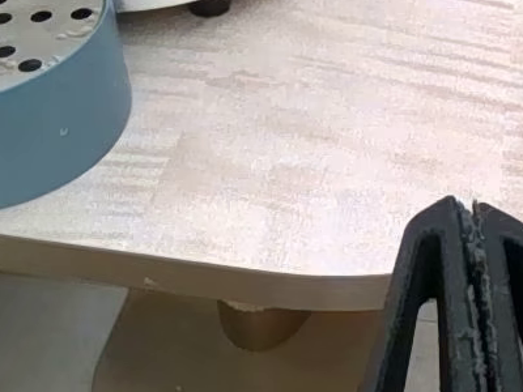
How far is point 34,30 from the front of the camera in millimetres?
327

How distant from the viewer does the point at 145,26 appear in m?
0.412

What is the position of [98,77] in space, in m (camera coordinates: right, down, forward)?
(-0.059, -0.044, 0.331)

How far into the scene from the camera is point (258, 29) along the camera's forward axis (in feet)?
1.343

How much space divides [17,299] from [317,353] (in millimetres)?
430

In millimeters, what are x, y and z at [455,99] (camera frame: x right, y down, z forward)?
(86, -42, 365)

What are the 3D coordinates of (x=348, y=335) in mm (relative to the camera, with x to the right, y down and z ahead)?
(120, 189, 1115)

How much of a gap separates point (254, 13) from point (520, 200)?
6.67 inches

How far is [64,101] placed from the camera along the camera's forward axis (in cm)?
31.9

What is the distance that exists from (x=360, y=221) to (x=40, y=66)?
12.5cm

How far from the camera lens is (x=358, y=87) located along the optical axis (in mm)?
373

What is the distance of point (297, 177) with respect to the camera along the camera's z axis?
0.334 meters

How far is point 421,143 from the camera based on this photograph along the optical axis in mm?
345

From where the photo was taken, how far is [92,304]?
1.203 meters

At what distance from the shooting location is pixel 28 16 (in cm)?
33.4
